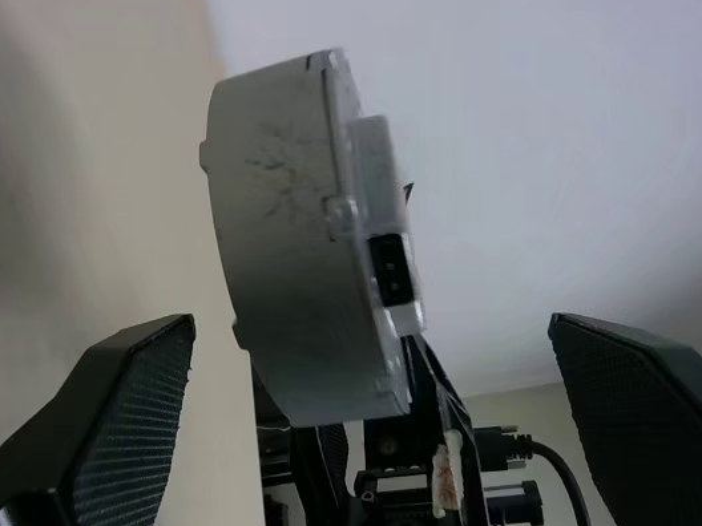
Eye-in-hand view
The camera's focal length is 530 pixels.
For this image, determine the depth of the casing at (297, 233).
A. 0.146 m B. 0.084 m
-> B. 0.084 m
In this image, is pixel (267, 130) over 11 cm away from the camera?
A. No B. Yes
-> A. No
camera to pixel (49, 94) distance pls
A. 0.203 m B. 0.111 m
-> A. 0.203 m
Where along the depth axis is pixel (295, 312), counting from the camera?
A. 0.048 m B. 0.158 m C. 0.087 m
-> C. 0.087 m
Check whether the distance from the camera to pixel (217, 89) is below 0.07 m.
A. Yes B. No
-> B. No
